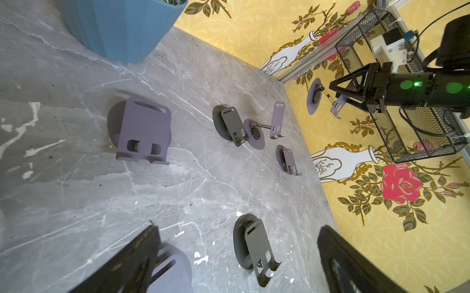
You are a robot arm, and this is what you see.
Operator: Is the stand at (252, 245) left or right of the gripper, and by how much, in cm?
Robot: 2.8 centimeters right, approximately.
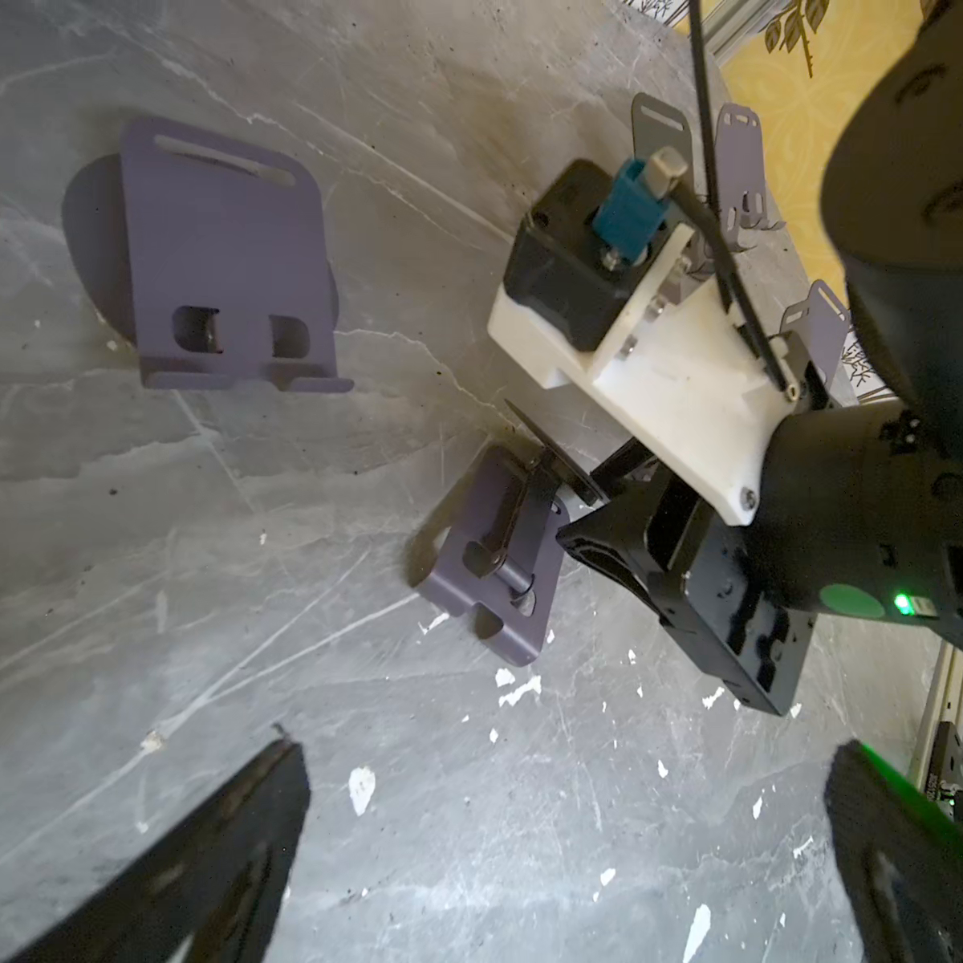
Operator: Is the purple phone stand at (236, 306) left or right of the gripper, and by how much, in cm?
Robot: 10.6 centimeters left, approximately.
